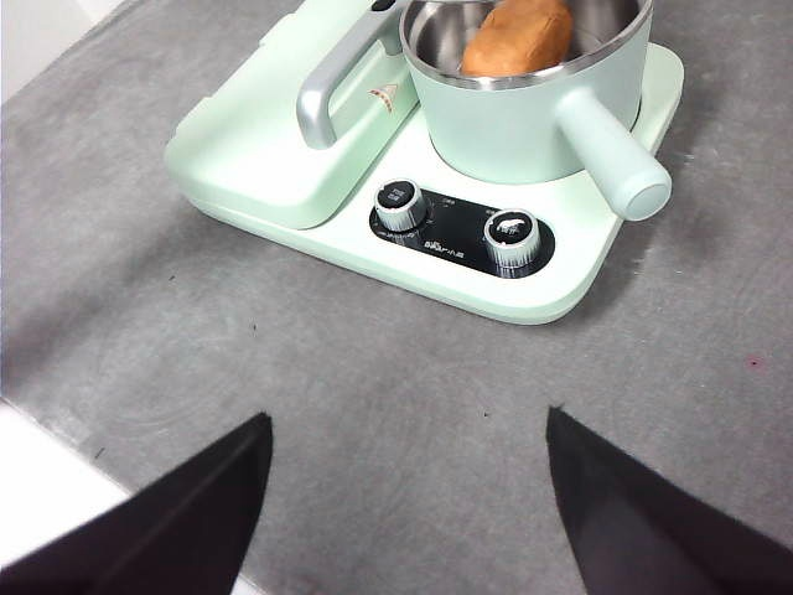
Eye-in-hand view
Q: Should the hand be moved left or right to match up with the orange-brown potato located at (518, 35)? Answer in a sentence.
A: Horizontally, the orange-brown potato located at (518, 35) is offset from the gripper to the right.
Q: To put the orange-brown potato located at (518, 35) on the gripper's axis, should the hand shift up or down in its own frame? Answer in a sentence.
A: To aim directly at the orange-brown potato located at (518, 35), the end effector must shift, in its own frame, up.
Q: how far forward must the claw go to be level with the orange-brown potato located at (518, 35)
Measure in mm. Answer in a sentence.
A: The fingertips would come level with the orange-brown potato located at (518, 35) after a forward move of 270 millimetres.
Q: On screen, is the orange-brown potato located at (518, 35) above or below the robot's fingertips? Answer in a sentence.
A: The orange-brown potato located at (518, 35) appears above the robot's fingertips in the photo.
